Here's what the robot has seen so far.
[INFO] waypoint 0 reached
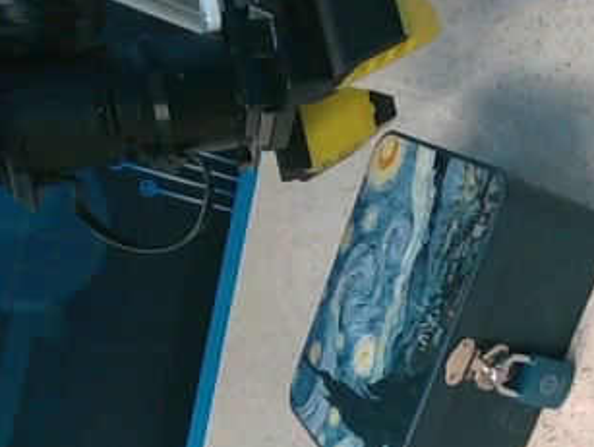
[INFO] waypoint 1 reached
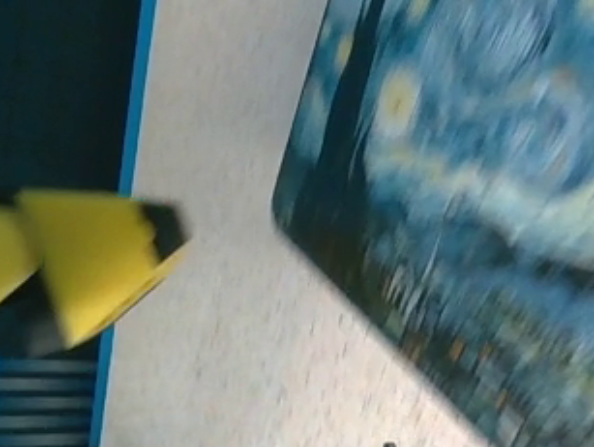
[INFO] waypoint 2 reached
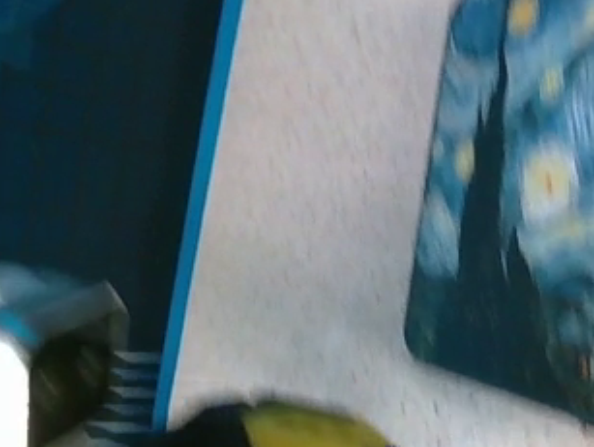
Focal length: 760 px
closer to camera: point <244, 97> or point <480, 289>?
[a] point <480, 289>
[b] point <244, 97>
[a]
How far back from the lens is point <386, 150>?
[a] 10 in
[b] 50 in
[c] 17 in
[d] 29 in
[c]
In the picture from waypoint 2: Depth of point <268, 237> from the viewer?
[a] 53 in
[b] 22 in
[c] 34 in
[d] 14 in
[b]
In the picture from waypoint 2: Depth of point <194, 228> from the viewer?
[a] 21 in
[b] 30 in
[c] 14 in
[b]
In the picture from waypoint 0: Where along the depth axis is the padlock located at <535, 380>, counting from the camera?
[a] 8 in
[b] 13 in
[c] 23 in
[b]
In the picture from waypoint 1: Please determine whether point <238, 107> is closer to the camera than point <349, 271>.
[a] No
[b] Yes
[a]
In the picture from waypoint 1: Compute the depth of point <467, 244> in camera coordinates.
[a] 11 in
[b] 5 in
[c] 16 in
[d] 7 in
[d]
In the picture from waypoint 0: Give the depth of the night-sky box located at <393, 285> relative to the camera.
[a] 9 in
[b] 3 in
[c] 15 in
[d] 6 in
[c]
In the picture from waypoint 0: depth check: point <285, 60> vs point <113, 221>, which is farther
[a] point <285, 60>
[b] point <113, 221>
[b]
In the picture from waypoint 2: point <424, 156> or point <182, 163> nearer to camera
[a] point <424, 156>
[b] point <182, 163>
[a]
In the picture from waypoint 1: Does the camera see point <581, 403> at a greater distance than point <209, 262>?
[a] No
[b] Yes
[a]
